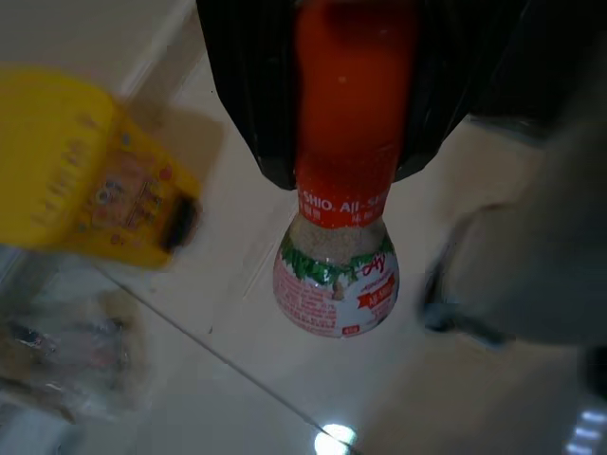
**Question:** Does the photo show a red-and-green label? Reply YES or NO.
**Answer:** YES.

**Question:** what is distance between the point at <379, 91> and the point at <295, 65>
Use m.
**Answer:** Around 0.016 m.

**Question:** From where this photo was taken, how far away is the point at <312, 388>, in m?
**Answer:** Around 0.547 m.

